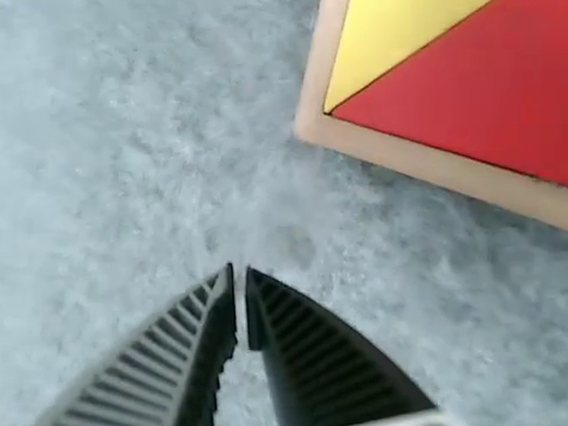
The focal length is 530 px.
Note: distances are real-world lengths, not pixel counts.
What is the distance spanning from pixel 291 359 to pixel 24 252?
20.4cm

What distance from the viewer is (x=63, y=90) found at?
22.9cm

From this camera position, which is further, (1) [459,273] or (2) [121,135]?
(2) [121,135]

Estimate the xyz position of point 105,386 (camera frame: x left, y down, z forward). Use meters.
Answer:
(0.030, 0.029, 0.090)

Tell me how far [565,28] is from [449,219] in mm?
56

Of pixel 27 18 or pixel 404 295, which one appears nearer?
pixel 404 295

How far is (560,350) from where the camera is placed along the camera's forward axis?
14.2 cm

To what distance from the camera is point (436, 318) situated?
15.7cm

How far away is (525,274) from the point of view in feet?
0.473

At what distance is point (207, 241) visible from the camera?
0.196 m

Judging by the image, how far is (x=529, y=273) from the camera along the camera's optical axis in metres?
0.144

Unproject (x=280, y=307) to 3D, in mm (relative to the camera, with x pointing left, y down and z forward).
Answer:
(1, 20, 115)

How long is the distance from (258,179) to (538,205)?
0.087 meters

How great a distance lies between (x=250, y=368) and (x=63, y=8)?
0.554ft

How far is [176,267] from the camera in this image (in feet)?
0.675

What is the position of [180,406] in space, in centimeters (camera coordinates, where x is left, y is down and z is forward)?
(1.7, 3.1, 8.7)

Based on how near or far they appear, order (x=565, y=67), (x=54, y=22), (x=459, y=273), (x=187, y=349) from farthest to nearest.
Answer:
(x=54, y=22) → (x=459, y=273) → (x=565, y=67) → (x=187, y=349)

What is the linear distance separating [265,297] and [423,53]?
0.074 m

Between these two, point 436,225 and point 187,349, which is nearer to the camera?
point 187,349

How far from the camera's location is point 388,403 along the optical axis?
8.7cm

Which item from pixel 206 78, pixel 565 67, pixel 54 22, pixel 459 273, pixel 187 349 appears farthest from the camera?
pixel 54 22

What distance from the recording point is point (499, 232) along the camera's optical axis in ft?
0.479

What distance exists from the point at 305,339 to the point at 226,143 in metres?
0.099
